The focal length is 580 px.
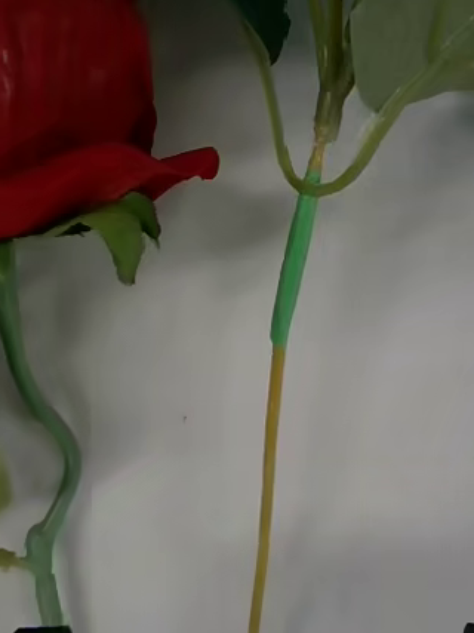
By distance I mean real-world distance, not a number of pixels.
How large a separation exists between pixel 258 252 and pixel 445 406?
6.4cm

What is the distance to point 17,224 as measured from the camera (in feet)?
0.34

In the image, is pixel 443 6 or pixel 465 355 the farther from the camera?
pixel 465 355

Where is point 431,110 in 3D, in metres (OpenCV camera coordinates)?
(0.047, -0.049, 0.141)

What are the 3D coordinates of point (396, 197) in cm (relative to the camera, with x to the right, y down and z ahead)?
(3.9, -2.9, 14.4)

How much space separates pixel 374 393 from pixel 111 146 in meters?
0.09

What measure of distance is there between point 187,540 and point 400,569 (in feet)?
0.20

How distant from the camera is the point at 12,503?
0.16 meters

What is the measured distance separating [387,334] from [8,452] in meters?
0.10

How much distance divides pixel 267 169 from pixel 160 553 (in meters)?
0.11

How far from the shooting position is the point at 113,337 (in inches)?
5.90

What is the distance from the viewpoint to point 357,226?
0.14 m

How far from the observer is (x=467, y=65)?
0.10 meters

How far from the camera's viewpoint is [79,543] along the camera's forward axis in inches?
6.22

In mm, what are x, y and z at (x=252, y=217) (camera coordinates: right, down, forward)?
(4, -24, 145)

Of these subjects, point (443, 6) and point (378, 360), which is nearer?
point (443, 6)

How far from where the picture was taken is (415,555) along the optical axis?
0.16 m

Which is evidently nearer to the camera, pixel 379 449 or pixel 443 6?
pixel 443 6

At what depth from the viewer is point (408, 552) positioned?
15.7cm

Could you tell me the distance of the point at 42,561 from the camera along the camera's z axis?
0.16m

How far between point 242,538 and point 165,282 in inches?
2.88
